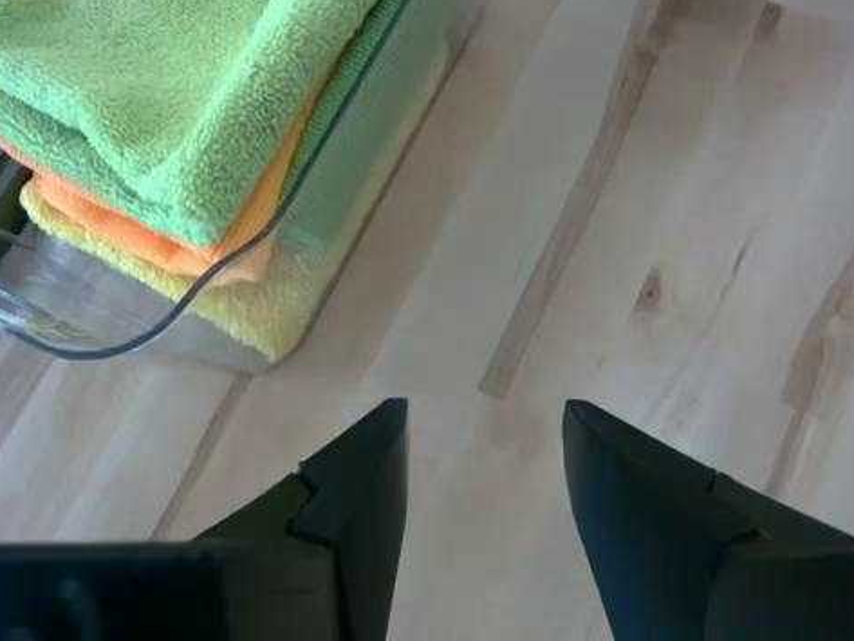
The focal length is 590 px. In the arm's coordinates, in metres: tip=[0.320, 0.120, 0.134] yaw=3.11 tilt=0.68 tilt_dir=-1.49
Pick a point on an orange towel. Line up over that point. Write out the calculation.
Orange towel: at (56, 186)
Spot straight below the gripper: (489, 474)
Error right in the picture ≈ -0.165 m
Error up in the picture ≈ 0.107 m
Picture right, in the arm's axes = (cos(yaw), sin(yaw)) = (cos(3.11), sin(3.11)) = (-1.000, 0.032)
Picture up, in the arm's axes = (-sin(yaw), cos(yaw)) = (-0.032, -1.000)
Move = error right × picture right + error up × picture up = -0.165 × (-1.000, 0.032) + 0.107 × (-0.032, -1.000) = (0.162, -0.112) m
New position = tip + move = (0.320, 0.120) + (0.162, -0.112) = (0.482, 0.008) m
Length of the move = √(0.162² + (-0.112)²) = 0.197 m
Lined up before the move (within 0.02 m)? 0.197 ≥ 0.02, so no
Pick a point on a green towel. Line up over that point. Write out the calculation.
Green towel: at (165, 82)
Spot straight below the gripper: (489, 474)
Error right in the picture ≈ -0.104 m
Error up in the picture ≈ 0.123 m
Picture right, in the arm's axes = (cos(yaw), sin(yaw)) = (cos(3.11), sin(3.11)) = (-1.000, 0.032)
Picture up, in the arm's axes = (-sin(yaw), cos(yaw)) = (-0.032, -1.000)
Move = error right × picture right + error up × picture up = -0.104 × (-1.000, 0.032) + 0.123 × (-0.032, -1.000) = (0.100, -0.126) m
New position = tip + move = (0.320, 0.120) + (0.100, -0.126) = (0.420, -0.006) m
Length of the move = √(0.100² + (-0.126)²) = 0.161 m
Lined up before the move (within 0.02 m)? 0.161 ≥ 0.02, so no
